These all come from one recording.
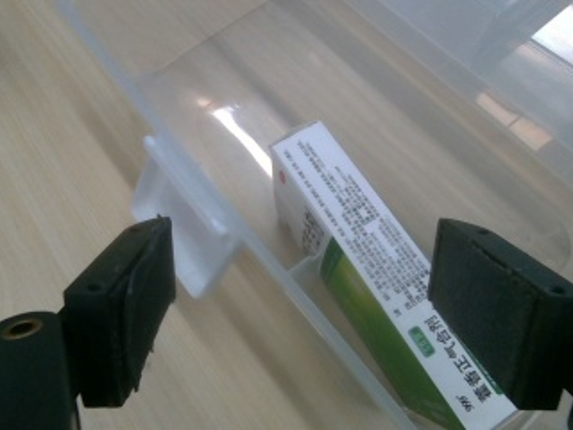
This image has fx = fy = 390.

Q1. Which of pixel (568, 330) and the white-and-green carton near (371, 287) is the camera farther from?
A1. Comparing pixel (568, 330) with the white-and-green carton near (371, 287), the object at greater depth is the white-and-green carton near (371, 287).

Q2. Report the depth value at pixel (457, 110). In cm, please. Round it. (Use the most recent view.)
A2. Relative to the camera, pixel (457, 110) sits at a depth of 29cm.

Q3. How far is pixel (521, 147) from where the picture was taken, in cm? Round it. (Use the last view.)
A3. Judging by eye, pixel (521, 147) is 28cm from the camera.

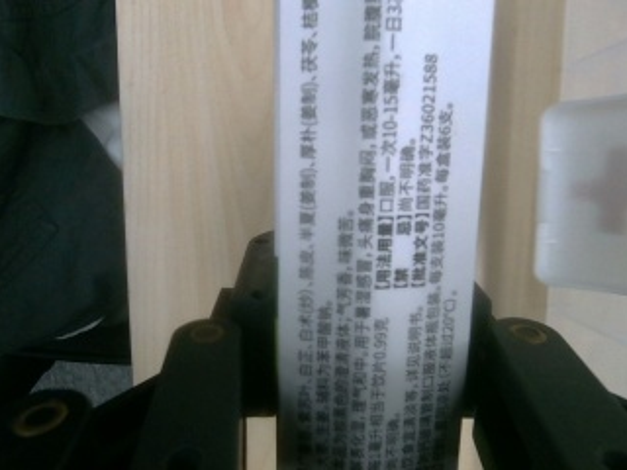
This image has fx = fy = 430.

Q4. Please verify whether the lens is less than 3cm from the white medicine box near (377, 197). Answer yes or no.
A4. no

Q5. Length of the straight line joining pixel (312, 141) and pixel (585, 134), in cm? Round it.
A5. The real-world distance between pixel (312, 141) and pixel (585, 134) is approximately 14cm.

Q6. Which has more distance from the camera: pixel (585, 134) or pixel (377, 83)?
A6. Given pixel (377, 83) and pixel (585, 134), the farther one from the lens is pixel (585, 134).

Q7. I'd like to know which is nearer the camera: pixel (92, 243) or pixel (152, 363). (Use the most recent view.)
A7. Out of pixel (92, 243) and pixel (152, 363), closest to the camera is pixel (152, 363).

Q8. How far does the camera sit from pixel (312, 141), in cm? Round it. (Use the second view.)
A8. From where the picture was taken, pixel (312, 141) is about 6cm away.

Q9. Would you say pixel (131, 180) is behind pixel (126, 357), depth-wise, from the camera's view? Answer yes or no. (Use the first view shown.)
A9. yes

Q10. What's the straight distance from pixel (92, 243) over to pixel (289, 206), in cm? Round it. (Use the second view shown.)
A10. From pixel (92, 243) to pixel (289, 206) it is 27cm.

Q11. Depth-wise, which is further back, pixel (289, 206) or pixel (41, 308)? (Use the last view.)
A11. Of the two, pixel (289, 206) and pixel (41, 308), the farther is pixel (41, 308).

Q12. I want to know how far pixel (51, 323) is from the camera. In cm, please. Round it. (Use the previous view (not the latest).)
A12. The distance from the camera to pixel (51, 323) is 6cm.

